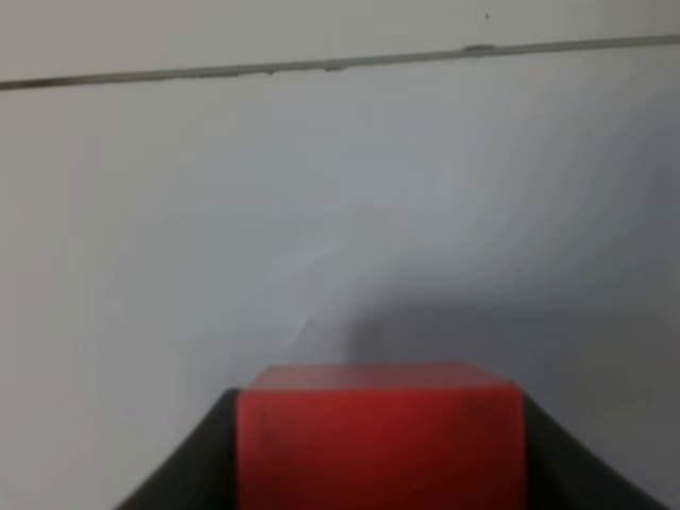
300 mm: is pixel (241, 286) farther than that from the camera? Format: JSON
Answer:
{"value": false}
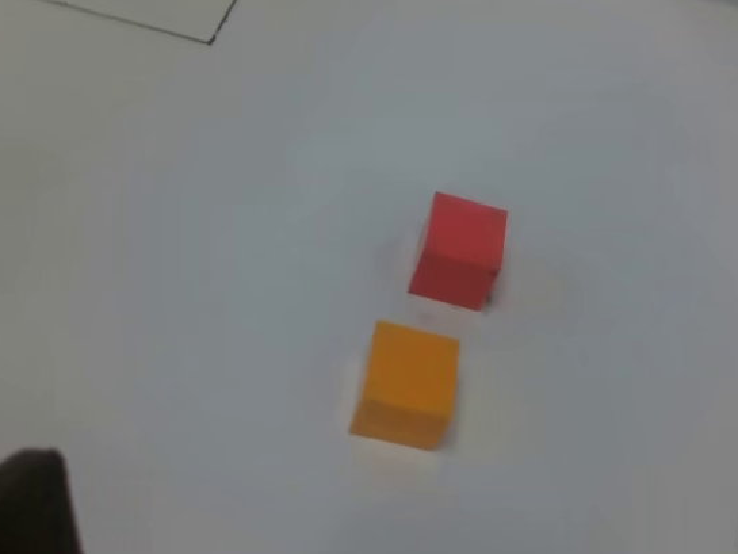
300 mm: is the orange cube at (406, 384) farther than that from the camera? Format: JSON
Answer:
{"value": true}
